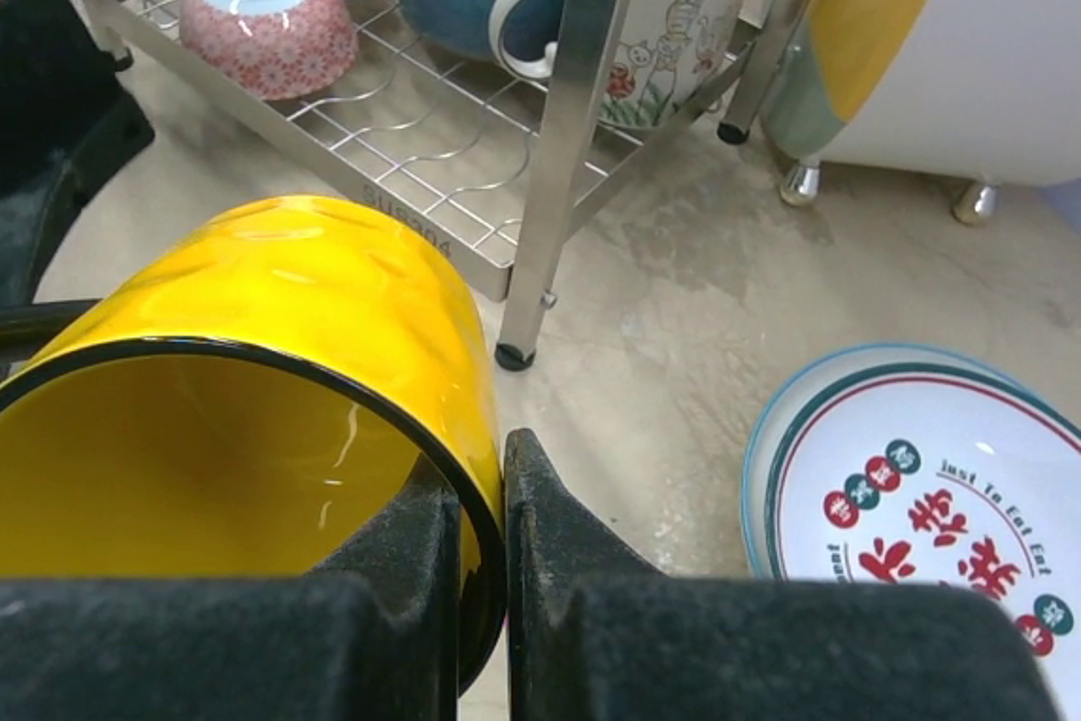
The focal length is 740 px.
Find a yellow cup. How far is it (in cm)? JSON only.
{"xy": [236, 410], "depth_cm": 17.0}
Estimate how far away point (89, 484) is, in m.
0.136
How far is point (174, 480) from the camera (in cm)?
15.6
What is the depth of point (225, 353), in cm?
9.4
